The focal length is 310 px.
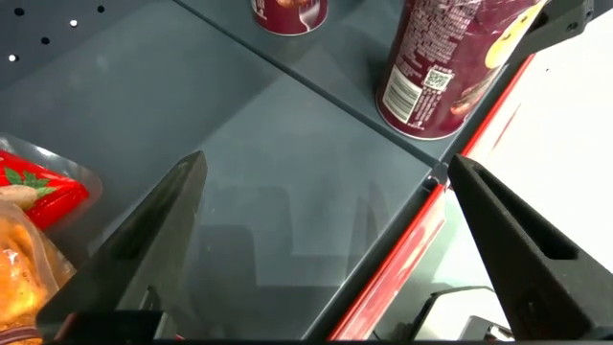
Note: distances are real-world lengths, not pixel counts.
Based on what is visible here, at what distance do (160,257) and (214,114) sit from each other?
173 mm

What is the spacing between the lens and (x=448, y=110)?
0.203 metres

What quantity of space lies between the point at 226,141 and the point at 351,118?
9.3 centimetres

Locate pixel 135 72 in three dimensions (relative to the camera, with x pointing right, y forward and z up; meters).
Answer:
(-0.141, 0.260, 0.089)

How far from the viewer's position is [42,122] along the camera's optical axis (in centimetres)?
23.7

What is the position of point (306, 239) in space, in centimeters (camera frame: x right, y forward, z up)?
(0.0, 19.5, -3.6)

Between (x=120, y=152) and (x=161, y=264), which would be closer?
(x=161, y=264)

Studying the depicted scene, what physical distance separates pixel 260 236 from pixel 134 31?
0.228 m

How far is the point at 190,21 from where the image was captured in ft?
0.948

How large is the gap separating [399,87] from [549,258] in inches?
5.75

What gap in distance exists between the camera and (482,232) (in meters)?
0.105

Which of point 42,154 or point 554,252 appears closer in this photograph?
point 554,252

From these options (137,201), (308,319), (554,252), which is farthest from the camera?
(137,201)

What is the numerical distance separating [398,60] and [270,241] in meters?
0.135

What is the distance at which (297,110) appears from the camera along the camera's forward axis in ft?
0.788

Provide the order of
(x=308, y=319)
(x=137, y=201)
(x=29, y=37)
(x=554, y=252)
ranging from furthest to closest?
(x=29, y=37), (x=137, y=201), (x=308, y=319), (x=554, y=252)

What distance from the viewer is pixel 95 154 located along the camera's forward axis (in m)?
0.224

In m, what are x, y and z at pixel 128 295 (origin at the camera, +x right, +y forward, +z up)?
(-0.039, 0.069, -0.025)

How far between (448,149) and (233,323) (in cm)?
17.7

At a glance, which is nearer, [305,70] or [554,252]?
[554,252]

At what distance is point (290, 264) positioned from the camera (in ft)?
0.616

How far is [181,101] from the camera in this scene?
0.807ft

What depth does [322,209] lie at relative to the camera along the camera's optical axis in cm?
20.3
